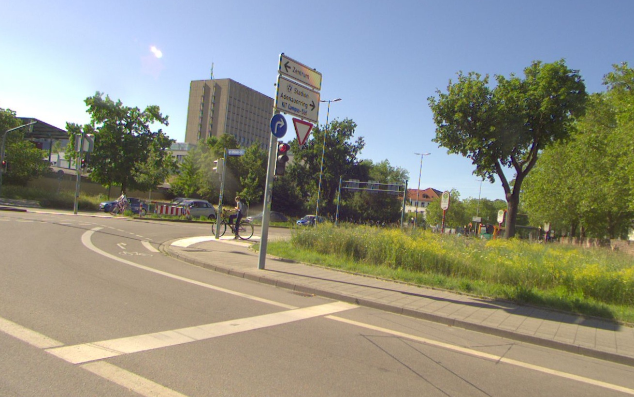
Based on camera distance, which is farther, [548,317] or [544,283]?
[544,283]

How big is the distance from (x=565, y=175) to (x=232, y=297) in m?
51.5

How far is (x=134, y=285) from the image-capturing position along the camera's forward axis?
848cm

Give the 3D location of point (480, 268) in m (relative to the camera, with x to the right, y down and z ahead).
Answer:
(4.58, 1.89, 13.27)

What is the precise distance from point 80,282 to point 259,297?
314 cm

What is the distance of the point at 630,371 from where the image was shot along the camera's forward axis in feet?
22.5

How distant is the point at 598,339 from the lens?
26.9ft

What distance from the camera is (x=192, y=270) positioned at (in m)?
11.6

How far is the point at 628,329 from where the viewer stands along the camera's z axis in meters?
9.36

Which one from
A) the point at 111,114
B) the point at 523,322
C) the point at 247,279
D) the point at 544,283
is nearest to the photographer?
the point at 523,322

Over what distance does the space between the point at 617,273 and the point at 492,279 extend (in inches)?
117

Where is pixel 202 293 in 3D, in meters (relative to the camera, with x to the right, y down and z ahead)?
(-2.09, 1.68, 8.65)

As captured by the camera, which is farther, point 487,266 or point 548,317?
point 487,266

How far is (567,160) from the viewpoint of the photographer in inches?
1779

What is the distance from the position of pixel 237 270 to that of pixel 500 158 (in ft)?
62.8

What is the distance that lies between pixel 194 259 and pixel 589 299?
32.8 feet

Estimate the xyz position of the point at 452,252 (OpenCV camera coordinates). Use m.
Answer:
(4.60, 1.79, 16.19)

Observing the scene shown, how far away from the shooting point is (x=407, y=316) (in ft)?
29.6

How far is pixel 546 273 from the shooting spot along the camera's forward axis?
1211cm

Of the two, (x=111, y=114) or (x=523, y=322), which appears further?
(x=111, y=114)

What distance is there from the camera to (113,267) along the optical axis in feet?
33.8

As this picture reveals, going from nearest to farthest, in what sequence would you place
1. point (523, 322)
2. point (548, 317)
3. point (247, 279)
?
point (523, 322), point (548, 317), point (247, 279)

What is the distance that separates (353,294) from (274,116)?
476cm
